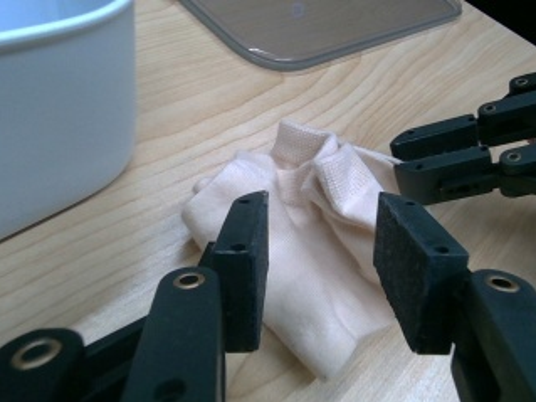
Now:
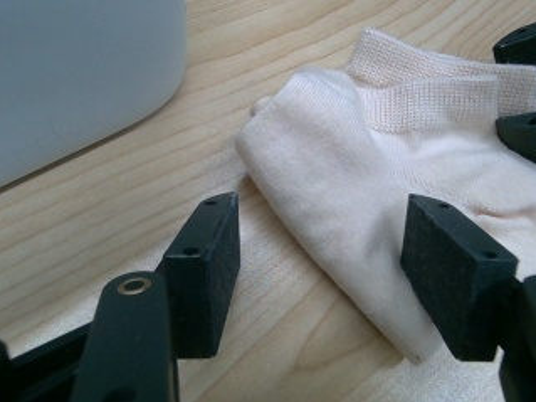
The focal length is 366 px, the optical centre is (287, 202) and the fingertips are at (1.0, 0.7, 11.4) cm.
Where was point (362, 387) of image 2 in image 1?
out of view
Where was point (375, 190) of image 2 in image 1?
[290, 249]
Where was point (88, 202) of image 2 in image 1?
[46, 267]
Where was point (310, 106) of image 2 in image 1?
[240, 186]
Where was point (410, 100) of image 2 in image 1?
[315, 177]
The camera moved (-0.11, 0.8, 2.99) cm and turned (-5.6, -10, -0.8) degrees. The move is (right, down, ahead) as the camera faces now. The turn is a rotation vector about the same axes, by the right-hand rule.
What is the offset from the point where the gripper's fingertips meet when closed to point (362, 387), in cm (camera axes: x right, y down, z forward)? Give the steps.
Same point in image 1: out of view, so can't triangulate
Depth ≈ 9.7 cm
Right of the camera = (x − centre x) × depth ÷ focal length = (362 − 287) × 9.7 ÷ 366 = 2.0 cm
Down from the camera = (y − centre y) × depth ÷ focal length = (387 − 202) × 9.7 ÷ 366 = 4.9 cm
Offset = (right, down, depth) − fingertips = (2.0, 4.9, 9.7) − (1.0, 0.7, 11.4) = (1.0, 4.2, -1.7) cm
Would the fingertips close on that exact spot? no
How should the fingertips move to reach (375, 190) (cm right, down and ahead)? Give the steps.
Same point in image 1: (290, 249)
Lens distortion: small
Without the rotation = (290, 249) rotated by (5.6, 10, 0.8) degrees = (354, 214)
Shift in y = 214 − 190 = 24 px
Pixels from centre = 214 − 202 = 12 px
Depth = (focal length × move down − pixels from centre × move ahead) ÷ shift = (366 × 0.8 − 12 × 2.99) ÷ 24 = (292.8 − 35.88) ÷ 24 = 256.92 ÷ 24 = 10.7 cm
Right of the camera = (x − centre x) × depth ÷ focal length = (375 − 287) × 10.7 ÷ 366 = 2.6 cm
Down from the camera = (y − centre y) × depth ÷ focal length = (190 − 202) × 10.7 ÷ 366 = -0.4 cm
Offset = (right, down, depth) − fingertips = (2.6, -0.4, 10.7) − (1.0, 0.7, 11.4) = (1.6, -1.1, -0.7) cm
Would the fingertips close on that exact spot? maybe
